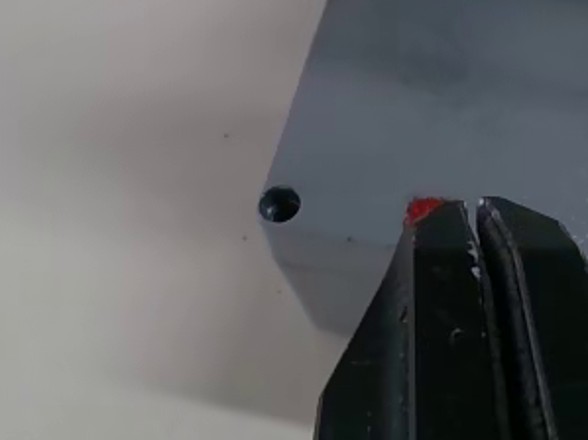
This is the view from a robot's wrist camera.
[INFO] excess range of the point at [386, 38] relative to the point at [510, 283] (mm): 77
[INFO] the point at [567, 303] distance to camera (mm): 68
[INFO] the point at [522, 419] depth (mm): 62
